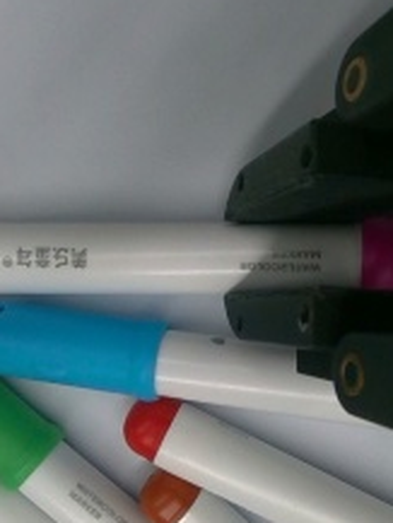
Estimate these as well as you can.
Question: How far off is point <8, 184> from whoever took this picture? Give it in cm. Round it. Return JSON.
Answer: {"value_cm": 12}

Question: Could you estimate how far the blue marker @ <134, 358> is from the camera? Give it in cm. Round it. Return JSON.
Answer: {"value_cm": 11}

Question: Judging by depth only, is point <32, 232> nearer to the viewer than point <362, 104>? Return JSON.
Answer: {"value": false}

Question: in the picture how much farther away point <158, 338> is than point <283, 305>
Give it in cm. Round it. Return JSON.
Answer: {"value_cm": 4}

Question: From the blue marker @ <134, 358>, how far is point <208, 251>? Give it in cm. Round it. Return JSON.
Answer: {"value_cm": 3}

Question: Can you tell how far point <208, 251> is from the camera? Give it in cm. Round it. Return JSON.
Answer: {"value_cm": 9}

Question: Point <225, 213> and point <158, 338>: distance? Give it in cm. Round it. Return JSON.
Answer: {"value_cm": 3}

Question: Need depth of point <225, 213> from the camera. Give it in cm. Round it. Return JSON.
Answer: {"value_cm": 10}

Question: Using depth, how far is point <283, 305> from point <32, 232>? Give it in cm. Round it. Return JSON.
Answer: {"value_cm": 6}

